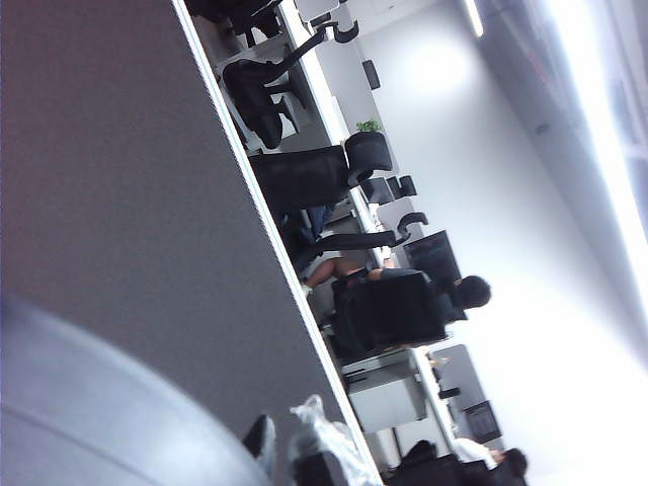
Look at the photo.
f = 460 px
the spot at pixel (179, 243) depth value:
13 inches
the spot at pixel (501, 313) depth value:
156 inches
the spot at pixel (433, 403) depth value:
143 inches
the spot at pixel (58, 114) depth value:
13 inches
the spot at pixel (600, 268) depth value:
152 inches
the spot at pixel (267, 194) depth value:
60 inches
